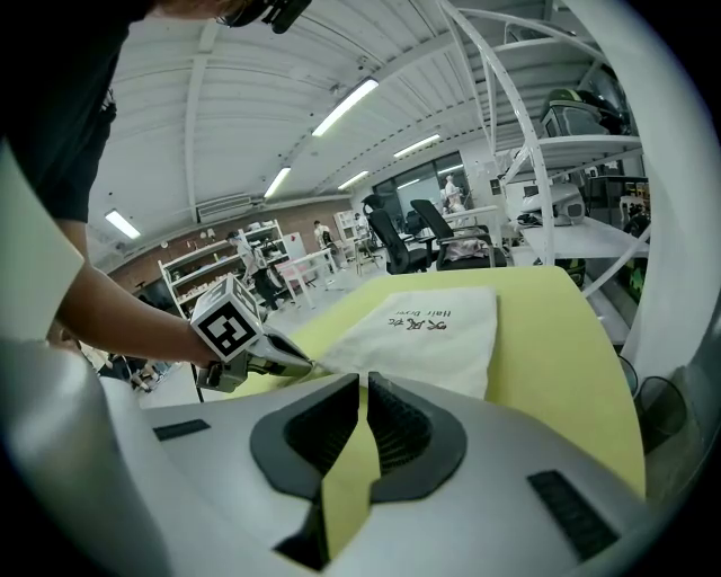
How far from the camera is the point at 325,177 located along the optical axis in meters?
4.486

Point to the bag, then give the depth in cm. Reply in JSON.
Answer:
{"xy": [423, 333], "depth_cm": 25.0}

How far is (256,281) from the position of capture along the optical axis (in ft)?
10.396

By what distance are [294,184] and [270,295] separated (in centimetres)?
323.2

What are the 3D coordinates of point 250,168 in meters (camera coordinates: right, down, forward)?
(-2.195, -2.396, 2.544)

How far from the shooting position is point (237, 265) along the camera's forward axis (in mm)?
3592

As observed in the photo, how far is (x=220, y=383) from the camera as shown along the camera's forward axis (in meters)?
0.180

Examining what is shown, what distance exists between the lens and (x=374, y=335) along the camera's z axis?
0.287m

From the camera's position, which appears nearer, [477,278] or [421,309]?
[421,309]

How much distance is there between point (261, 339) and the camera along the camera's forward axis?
0.220 m

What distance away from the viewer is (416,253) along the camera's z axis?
5.852 ft

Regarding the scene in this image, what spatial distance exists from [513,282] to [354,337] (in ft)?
1.190

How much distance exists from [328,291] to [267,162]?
9.543 feet

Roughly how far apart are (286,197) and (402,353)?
5750mm

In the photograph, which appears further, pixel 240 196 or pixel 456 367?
pixel 240 196

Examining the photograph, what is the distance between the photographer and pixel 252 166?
8.253ft

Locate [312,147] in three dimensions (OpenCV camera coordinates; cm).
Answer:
(-101.3, -289.9, 275.4)

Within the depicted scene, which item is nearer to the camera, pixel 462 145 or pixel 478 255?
pixel 478 255
